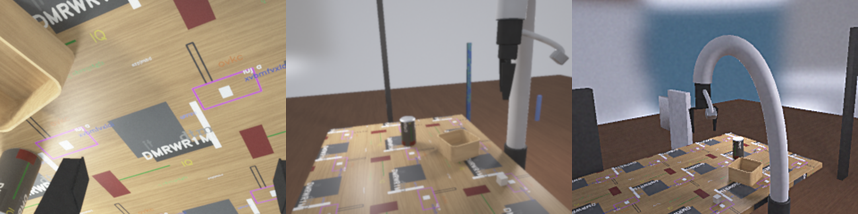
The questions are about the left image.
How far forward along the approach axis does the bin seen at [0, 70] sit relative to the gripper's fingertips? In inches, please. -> 11.9
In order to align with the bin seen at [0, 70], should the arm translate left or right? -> left
